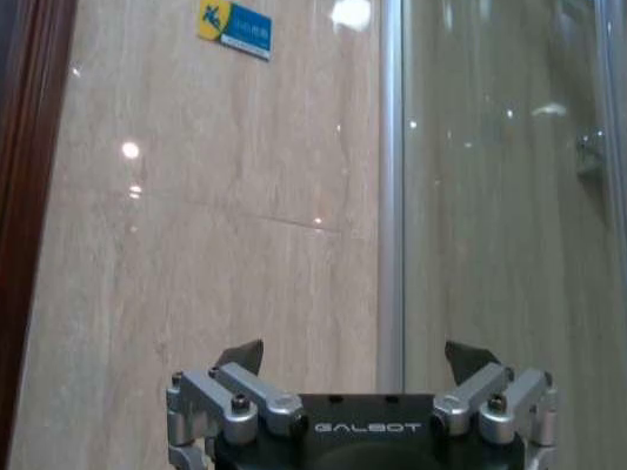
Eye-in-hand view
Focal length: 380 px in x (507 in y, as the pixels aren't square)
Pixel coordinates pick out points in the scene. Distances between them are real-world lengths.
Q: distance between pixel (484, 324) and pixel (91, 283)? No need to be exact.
~532 mm.
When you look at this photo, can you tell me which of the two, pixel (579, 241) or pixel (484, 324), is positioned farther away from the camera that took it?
Pixel (484, 324).
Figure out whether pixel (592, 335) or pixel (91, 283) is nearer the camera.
Pixel (592, 335).
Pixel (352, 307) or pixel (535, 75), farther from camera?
Pixel (352, 307).
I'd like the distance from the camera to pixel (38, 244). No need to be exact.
~483 mm.
